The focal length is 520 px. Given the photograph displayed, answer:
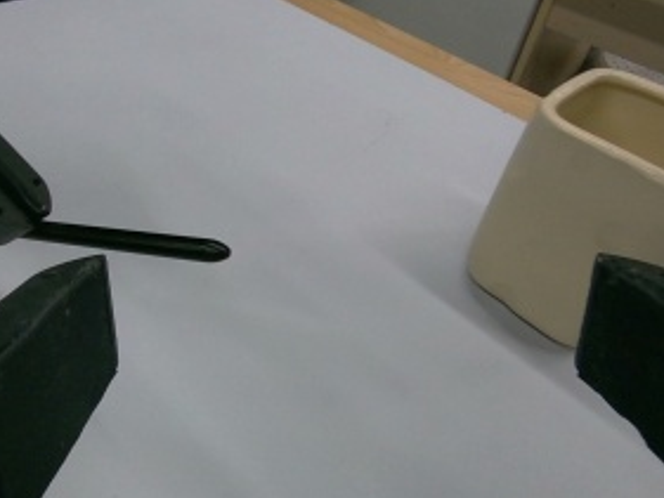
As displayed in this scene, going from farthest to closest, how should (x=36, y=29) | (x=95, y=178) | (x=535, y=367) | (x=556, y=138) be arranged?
(x=36, y=29) → (x=95, y=178) → (x=535, y=367) → (x=556, y=138)

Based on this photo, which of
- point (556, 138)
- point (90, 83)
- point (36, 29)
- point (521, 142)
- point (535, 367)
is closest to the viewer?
point (556, 138)

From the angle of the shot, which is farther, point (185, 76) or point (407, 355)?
point (185, 76)

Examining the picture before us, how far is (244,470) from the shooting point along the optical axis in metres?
0.204

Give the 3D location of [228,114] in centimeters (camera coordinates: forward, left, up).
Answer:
(37.9, 7.8, 10.1)

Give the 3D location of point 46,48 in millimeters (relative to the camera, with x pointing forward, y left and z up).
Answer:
(409, 239, 168)

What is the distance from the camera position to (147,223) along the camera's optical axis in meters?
0.290

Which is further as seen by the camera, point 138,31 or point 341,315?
point 138,31

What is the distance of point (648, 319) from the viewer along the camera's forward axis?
82 mm

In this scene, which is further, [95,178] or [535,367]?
[95,178]

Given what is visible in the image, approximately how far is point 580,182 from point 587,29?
1347 millimetres

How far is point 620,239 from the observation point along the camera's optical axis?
214 mm

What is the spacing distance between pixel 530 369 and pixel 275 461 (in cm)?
13.3

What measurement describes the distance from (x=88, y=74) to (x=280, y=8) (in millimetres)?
222

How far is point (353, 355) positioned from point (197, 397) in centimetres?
7.5

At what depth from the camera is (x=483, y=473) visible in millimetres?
218

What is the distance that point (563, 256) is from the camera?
23.6 cm

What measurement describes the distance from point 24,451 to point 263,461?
0.157m

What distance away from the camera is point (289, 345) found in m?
0.247

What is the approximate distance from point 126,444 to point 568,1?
4.870ft

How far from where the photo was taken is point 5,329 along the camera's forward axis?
0.206ft

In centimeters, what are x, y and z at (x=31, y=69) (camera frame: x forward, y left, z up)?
(38.4, 23.5, 14.1)

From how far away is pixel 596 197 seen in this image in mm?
213
